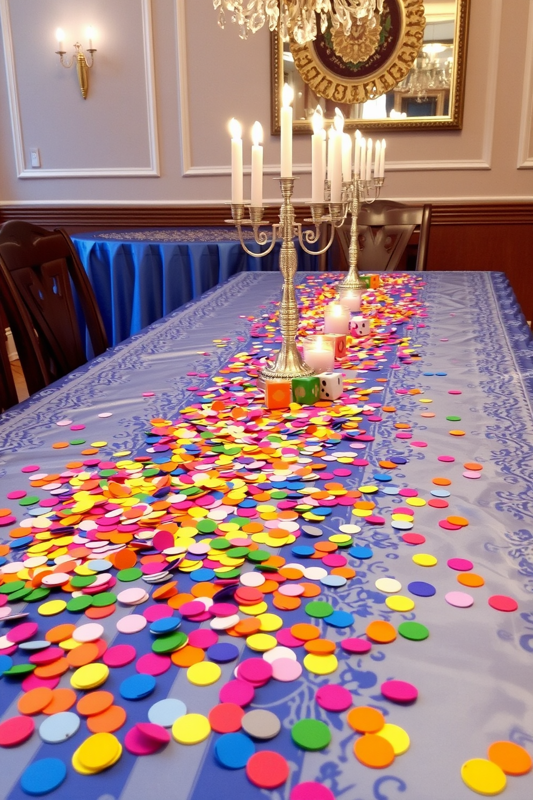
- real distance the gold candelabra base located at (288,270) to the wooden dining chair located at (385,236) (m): 1.6
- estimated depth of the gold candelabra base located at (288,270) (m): 2.3
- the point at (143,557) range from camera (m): 1.8
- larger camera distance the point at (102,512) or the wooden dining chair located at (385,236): wooden dining chair located at (385,236)
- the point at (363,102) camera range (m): 4.9
